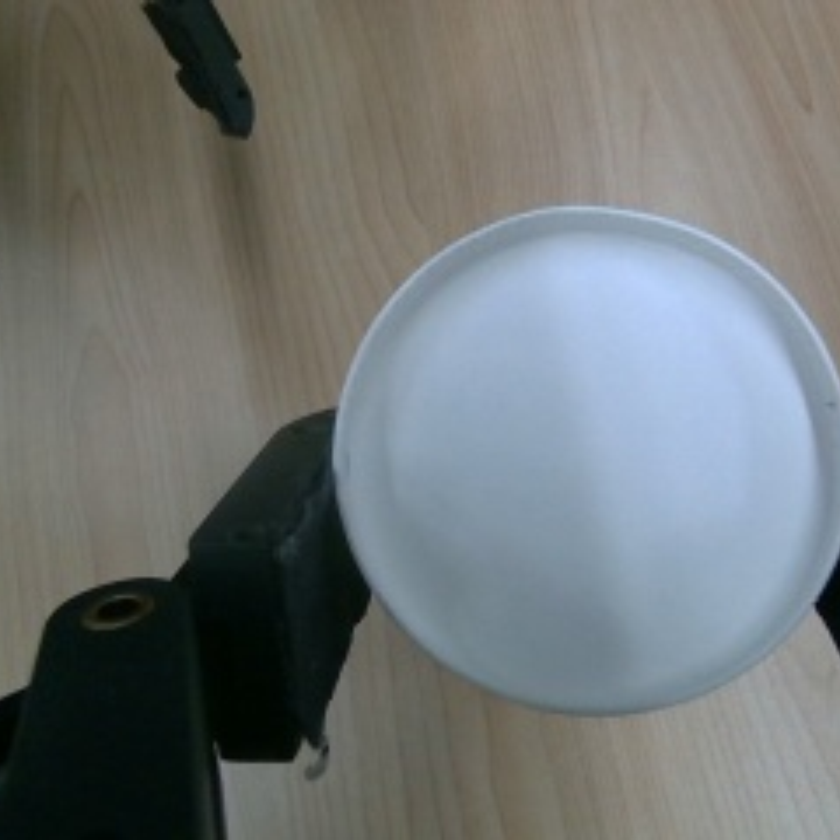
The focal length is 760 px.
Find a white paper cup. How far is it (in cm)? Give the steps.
Pixel: (596, 456)
Endpoints: (593, 208), (593, 712)
Apparent span = 712 - 208 = 504 px
True span ≈ 5.3 cm
Distance from the camera = focal length * true span / apparent span = 760 * 5.3 / 504 = 8.0 cm
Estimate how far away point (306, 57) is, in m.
0.305
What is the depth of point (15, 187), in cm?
29.8
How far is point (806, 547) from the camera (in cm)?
7.9
